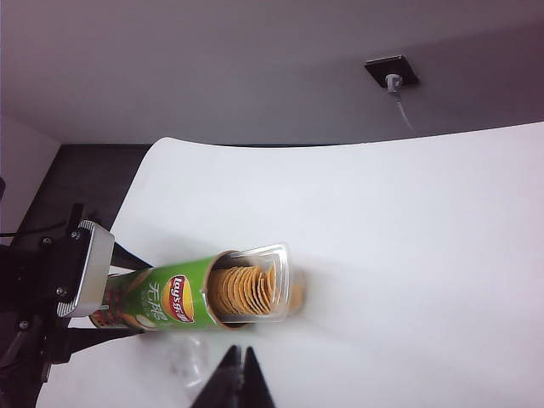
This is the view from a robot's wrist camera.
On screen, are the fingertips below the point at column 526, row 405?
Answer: No.
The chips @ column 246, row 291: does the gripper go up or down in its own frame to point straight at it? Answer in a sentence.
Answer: In the gripper's own frame, the vertical direction toward the chips @ column 246, row 291 is down.
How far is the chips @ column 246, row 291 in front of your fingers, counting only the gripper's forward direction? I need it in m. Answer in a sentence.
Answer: Along the tool axis, the chips @ column 246, row 291 sits beyond the tool tip by 0.149 meters.
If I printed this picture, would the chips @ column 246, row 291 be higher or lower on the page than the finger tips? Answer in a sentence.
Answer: In the picture, the chips @ column 246, row 291 appears higher than the finger tips.
